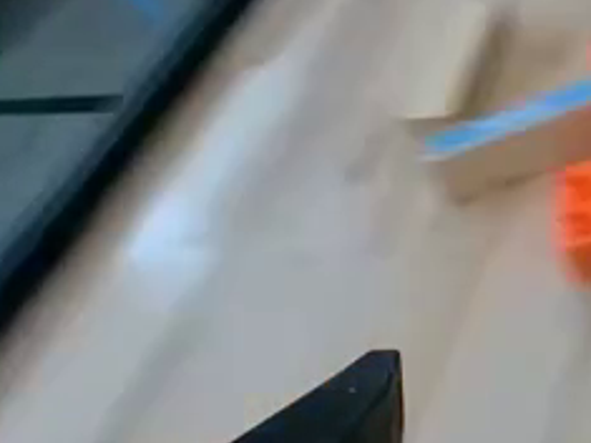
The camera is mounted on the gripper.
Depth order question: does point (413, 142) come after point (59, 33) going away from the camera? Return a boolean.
false
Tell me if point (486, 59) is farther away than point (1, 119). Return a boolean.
false
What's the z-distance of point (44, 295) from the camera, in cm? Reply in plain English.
In camera coordinates, point (44, 295) has a depth of 41.7 cm.
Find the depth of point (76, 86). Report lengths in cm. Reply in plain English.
The estimated depth of point (76, 86) from the camera is 263.3 cm.
